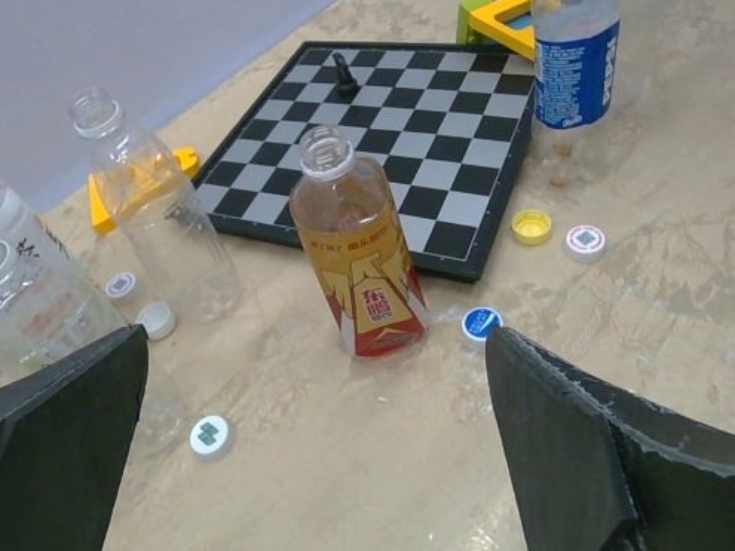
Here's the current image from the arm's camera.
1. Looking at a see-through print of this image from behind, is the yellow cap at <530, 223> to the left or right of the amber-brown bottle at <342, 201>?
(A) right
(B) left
B
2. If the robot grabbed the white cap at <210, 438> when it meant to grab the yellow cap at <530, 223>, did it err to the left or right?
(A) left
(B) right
A
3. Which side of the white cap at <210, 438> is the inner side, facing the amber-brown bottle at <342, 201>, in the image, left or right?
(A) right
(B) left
A
